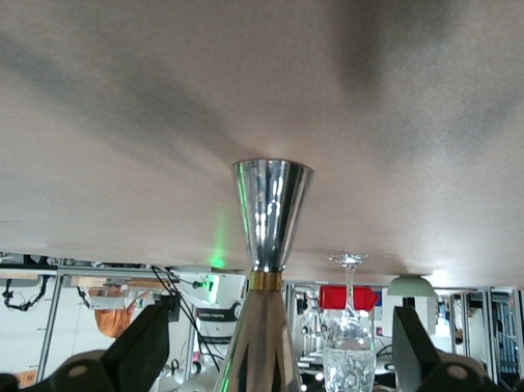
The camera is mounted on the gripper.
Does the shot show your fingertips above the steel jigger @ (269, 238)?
no
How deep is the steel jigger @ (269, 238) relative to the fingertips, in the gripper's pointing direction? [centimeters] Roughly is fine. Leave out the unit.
2
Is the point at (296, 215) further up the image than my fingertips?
yes
